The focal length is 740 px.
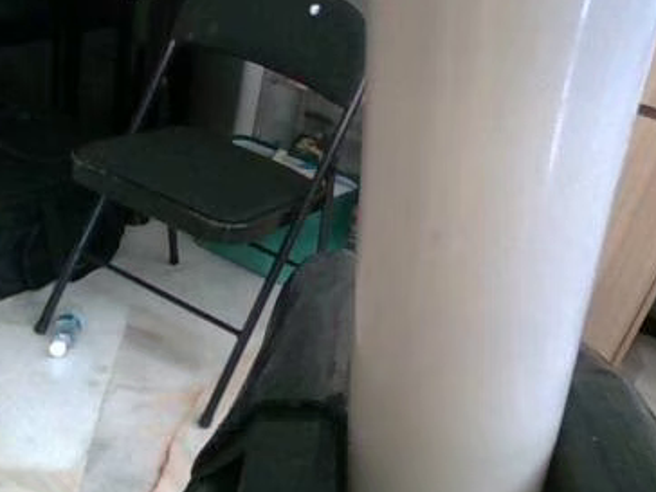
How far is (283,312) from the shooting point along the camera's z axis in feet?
0.319

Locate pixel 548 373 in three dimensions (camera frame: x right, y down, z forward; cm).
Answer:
(2.0, 1.1, 6.2)

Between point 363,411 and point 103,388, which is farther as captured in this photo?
point 103,388

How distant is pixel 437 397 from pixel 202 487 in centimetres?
2.5

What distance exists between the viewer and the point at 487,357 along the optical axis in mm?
60

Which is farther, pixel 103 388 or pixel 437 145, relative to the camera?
pixel 103 388

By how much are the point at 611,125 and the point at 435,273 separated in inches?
0.75

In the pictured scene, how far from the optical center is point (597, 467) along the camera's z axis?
0.063 m

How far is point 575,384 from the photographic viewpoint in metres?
0.074

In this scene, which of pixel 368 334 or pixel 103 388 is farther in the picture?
pixel 103 388

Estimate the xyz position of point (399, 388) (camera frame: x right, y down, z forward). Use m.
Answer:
(0.006, 0.013, 0.063)

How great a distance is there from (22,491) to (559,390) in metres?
1.240

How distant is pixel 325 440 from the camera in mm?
67

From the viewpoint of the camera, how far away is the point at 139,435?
4.309 ft

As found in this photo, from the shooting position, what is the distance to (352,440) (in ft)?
0.228

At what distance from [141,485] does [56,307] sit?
18.02 inches

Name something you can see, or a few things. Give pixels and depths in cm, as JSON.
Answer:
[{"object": "broom handle", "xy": [480, 273], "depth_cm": 5.7}]

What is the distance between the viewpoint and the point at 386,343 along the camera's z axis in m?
0.062
